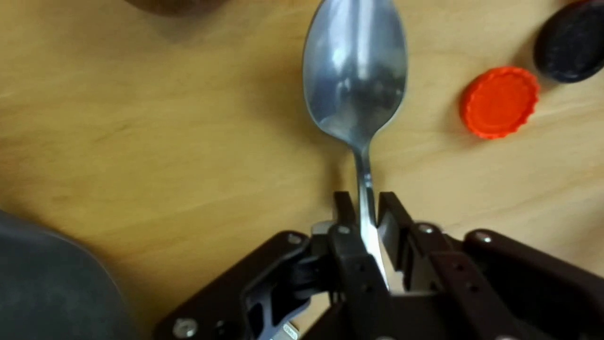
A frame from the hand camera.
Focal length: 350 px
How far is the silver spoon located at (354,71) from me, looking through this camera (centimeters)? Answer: Roughly 13.6 centimeters from the viewpoint.
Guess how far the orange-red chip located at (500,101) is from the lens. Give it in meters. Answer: 0.152 meters from the camera.
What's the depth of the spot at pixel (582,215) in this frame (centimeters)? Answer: I'd estimate 19.4 centimeters.
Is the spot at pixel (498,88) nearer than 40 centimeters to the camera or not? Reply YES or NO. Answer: YES
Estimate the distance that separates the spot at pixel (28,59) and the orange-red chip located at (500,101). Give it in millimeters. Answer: My estimate is 192 millimeters.
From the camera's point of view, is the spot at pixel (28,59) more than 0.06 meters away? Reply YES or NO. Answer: YES
